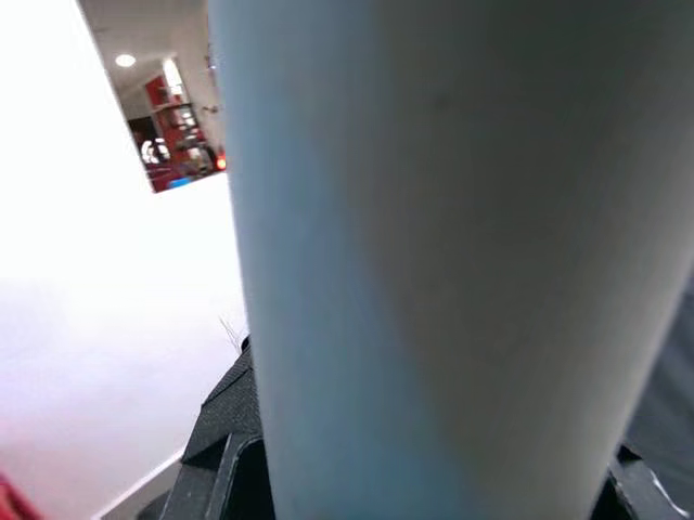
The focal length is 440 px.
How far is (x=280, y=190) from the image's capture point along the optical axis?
49 mm

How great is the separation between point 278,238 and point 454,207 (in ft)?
0.07

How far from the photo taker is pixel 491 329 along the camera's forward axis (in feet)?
0.16

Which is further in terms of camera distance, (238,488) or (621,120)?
(238,488)

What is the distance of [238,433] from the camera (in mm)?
68

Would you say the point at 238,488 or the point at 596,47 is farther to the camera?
the point at 238,488

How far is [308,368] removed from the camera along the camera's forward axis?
0.06m

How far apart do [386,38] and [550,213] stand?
0.02 metres

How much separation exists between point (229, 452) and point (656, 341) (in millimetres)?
62

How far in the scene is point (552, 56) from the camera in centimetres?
3.8

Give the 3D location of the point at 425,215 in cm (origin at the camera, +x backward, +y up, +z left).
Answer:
(-4.4, 0.4, -0.8)

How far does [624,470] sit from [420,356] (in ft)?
0.14

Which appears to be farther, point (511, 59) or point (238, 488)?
point (238, 488)

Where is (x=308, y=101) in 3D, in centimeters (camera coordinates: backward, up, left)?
(-4.3, 1.6, 0.4)

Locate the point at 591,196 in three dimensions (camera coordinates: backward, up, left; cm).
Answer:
(-4.3, 0.6, -2.4)

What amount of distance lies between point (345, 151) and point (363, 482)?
1.77 inches

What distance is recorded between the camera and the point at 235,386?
76 millimetres

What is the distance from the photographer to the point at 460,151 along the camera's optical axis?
1.63 inches

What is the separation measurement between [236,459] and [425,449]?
0.03m

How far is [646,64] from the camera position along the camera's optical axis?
39mm

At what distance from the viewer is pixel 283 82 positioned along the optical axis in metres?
0.04
